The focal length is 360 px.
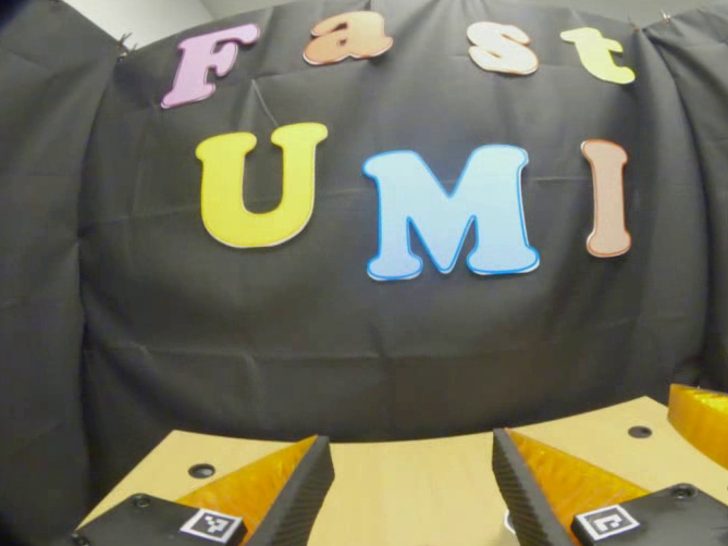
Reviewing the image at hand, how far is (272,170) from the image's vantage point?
2.470ft

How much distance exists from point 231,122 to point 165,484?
0.913m

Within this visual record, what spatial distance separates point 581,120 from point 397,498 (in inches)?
40.62

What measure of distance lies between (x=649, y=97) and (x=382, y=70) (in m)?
0.823

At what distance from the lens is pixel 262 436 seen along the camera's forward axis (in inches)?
30.34

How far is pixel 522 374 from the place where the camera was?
0.725 metres

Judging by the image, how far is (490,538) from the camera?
328 millimetres

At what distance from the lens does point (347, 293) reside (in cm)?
75.0

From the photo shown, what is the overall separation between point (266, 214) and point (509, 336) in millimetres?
634

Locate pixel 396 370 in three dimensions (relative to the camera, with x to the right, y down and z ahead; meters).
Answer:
(0.069, 0.247, 0.748)

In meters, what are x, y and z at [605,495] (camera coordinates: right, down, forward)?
(0.067, 0.075, 0.062)

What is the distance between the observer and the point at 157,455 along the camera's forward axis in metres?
0.557

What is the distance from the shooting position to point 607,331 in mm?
705

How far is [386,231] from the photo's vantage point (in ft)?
2.383

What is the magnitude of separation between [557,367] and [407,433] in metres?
0.410

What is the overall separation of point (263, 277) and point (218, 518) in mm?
721

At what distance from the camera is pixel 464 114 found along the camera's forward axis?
2.353 ft

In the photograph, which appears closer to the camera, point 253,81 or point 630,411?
point 630,411

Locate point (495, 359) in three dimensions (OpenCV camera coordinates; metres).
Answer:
(0.297, 0.226, 0.730)
